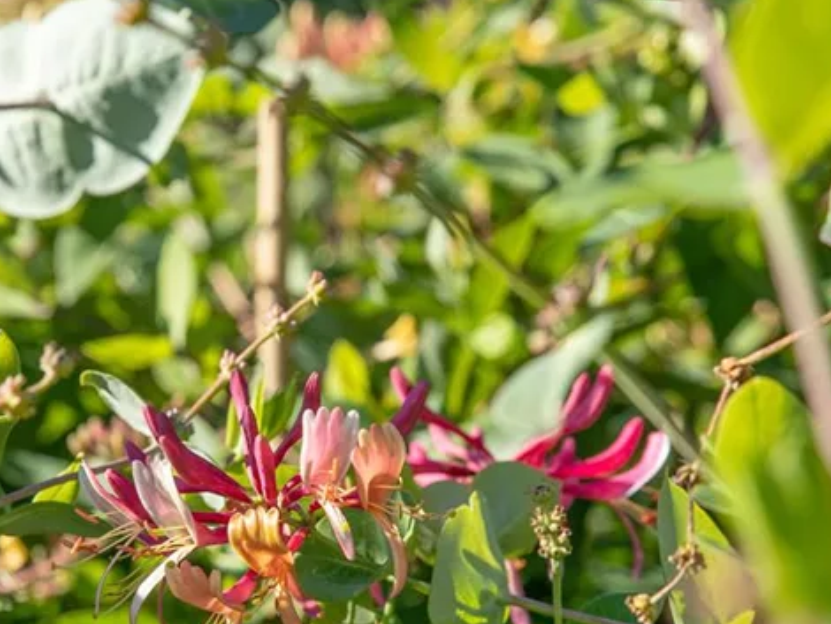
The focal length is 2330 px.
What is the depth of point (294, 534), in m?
0.560
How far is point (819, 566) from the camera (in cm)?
35.7
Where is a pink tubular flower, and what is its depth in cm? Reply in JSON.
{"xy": [250, 511], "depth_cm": 56.1}
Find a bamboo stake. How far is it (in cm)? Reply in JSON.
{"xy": [271, 237], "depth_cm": 88.0}
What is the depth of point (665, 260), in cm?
93.7
